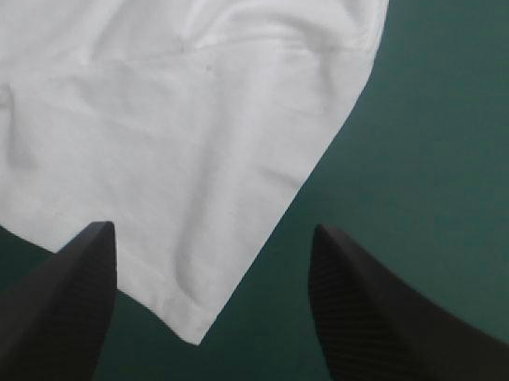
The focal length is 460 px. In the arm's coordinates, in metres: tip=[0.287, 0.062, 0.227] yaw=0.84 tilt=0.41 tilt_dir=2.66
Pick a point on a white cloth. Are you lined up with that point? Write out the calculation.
White cloth: at (168, 77)
Spot straight below the gripper: (235, 200)
Gap right in the picture ≈ -0.041 m
Gap up in the picture ≈ 0.072 m
Picture right, in the arm's axes = (cos(yaw), sin(yaw)) = (cos(0.84), sin(0.84)) = (0.667, 0.745)
Picture up, in the arm's axes = (-sin(yaw), cos(yaw)) = (-0.745, 0.667)
Move = gap right × picture right + gap up × picture up = -0.041 × (0.667, 0.745) + 0.072 × (-0.745, 0.667) = (-0.081, 0.017) m
Target = tip + move = (0.287, 0.062) + (-0.081, 0.017) = (0.206, 0.079) m
Distance to move = √((-0.081)² + 0.017²) = 0.083 m
Lined up (within 0.02 m)? 0.083 ≥ 0.02, so no
